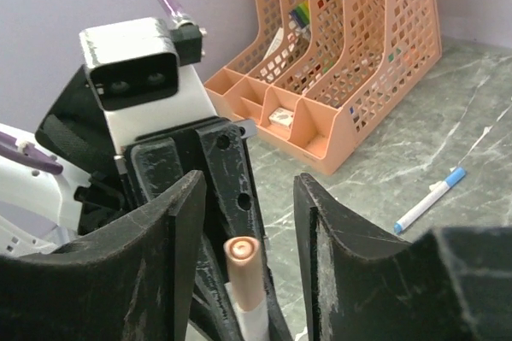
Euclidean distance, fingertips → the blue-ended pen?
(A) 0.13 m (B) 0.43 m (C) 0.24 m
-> (B)
